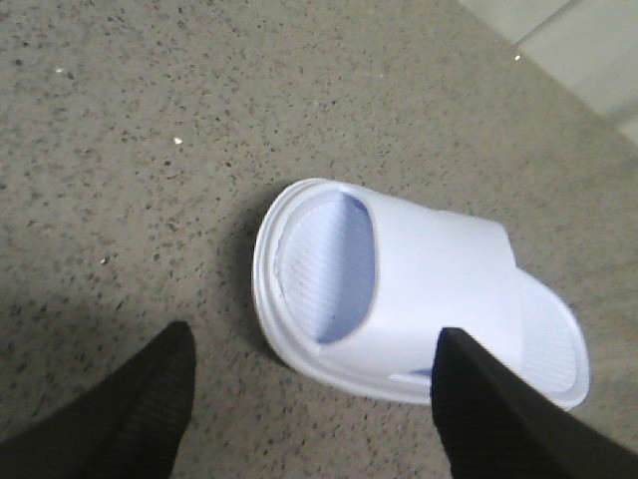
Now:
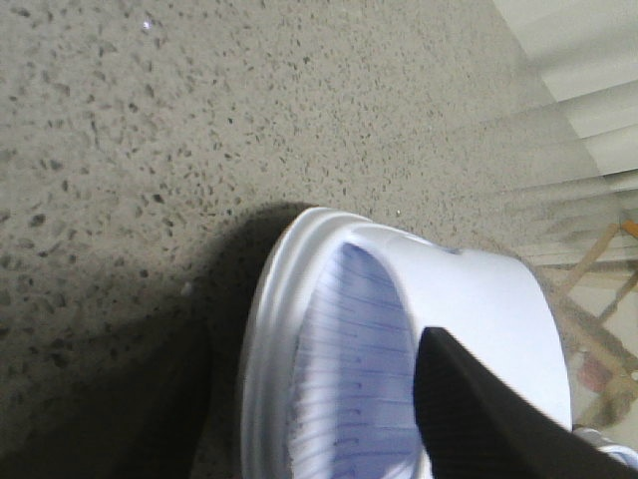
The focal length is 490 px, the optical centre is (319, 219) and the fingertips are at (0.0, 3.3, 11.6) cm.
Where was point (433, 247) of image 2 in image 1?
[413, 204]
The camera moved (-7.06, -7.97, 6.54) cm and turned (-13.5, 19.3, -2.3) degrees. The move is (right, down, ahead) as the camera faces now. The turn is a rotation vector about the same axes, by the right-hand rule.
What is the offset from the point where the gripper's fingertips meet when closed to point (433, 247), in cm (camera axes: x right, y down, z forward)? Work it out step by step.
Match in image 1: (413, 204)
Lens distortion: small
Without the rotation = (413, 204) rotated by (13.5, -19.3, 2.3) degrees = (249, 85)
Disparity in x = 249 - 433 = -184 px
Pixels from centre = 249 - 319 = -70 px
Depth = (focal length * move right - pixels from centre * move ahead) / disparity = (490 * (-7.06) - (-70) * 6.54) / (-184) = (-3459.4 - (-457.8)) / (-184) = -3001.6 / (-184) = 16.3 cm
Right of the camera = (x - centre x) * depth / focal length = (433 - 319) * 16.3 / 490 = 3.8 cm
Down from the camera = (y - centre y) * depth / focal length = (247 - 219) * 16.3 / 490 = 0.9 cm
From the fingertips = (right, down, depth) - fingertips = (3.8, 0.9, 16.3) - (0.0, 3.3, 11.6) = (3.8, -2.4, 4.7) cm
Between the fingers? no
